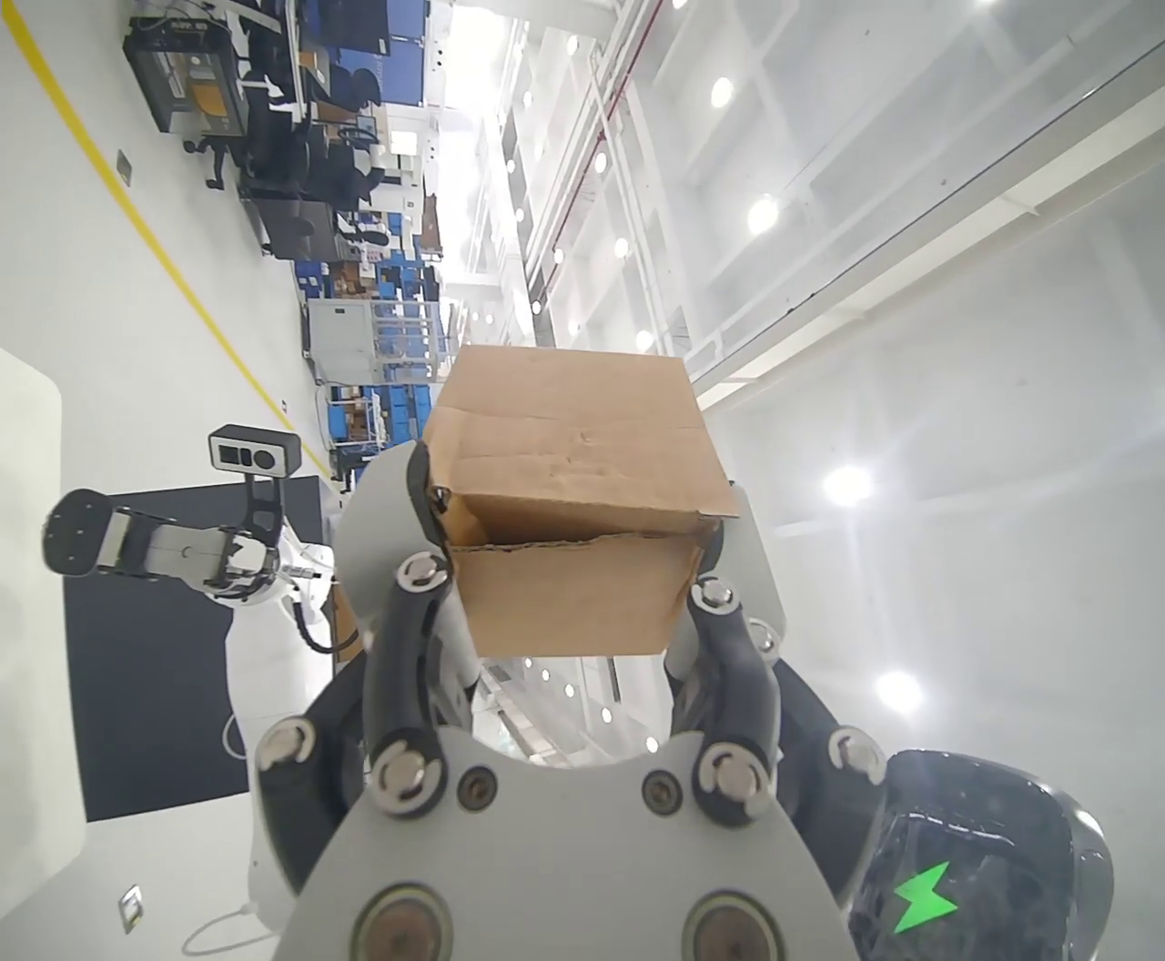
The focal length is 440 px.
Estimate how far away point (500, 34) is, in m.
6.026
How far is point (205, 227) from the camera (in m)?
2.671
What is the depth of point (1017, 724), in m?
4.545
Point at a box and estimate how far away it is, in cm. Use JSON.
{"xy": [580, 489], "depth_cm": 10.5}
